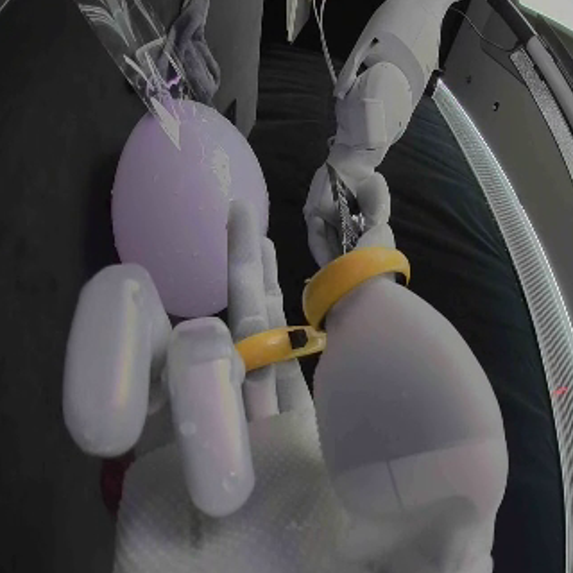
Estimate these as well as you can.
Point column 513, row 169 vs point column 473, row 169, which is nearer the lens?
point column 513, row 169
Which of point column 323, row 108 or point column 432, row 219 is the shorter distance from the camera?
point column 432, row 219
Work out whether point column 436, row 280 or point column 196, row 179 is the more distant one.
point column 436, row 280
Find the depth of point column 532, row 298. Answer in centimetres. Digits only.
95.6
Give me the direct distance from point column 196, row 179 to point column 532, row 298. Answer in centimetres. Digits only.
171.4
